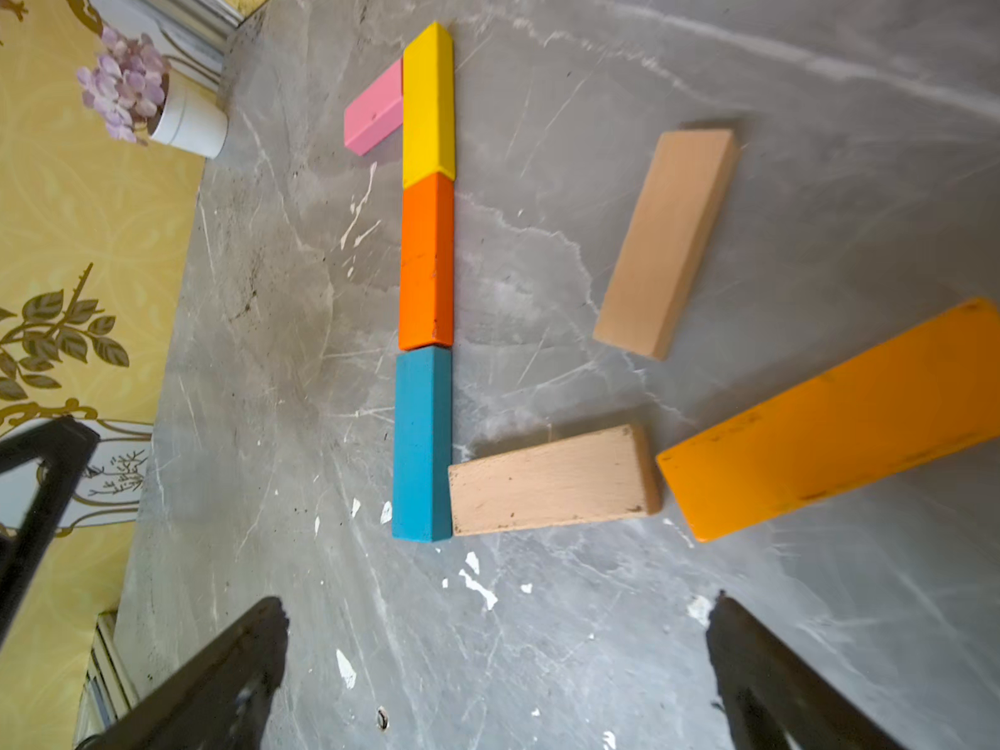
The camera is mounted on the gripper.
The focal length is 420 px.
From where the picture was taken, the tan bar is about 15.3 centimetres away.
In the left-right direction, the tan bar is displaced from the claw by 6.4 centimetres right.
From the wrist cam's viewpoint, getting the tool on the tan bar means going up.
